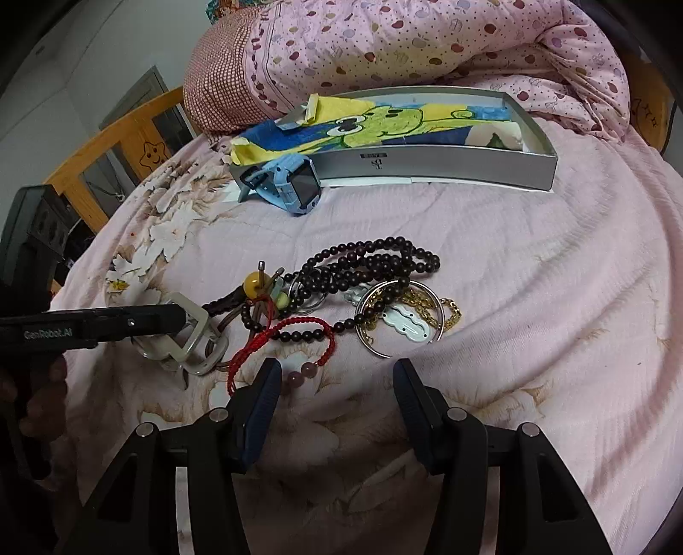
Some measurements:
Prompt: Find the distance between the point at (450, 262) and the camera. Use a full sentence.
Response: The camera sees the point at (450, 262) at a depth of 14.5 cm.

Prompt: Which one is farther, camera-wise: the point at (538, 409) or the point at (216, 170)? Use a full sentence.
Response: In terms of distance to the camera, between the point at (538, 409) and the point at (216, 170) the larger belongs to the point at (216, 170).

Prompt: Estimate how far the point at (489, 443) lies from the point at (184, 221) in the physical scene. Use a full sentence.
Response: The straight-line distance between the point at (184, 221) and the point at (489, 443) is 36.0 cm.

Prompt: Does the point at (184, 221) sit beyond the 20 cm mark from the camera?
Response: Yep

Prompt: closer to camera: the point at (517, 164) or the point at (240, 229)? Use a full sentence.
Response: In the comparison between the point at (517, 164) and the point at (240, 229), the closer to the camera is the point at (517, 164).

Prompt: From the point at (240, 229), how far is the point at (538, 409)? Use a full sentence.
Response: Going straight from the point at (240, 229) to the point at (538, 409) covers 25.8 cm.

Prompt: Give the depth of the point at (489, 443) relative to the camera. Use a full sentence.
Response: The range from the camera to the point at (489, 443) is 6.2 cm.

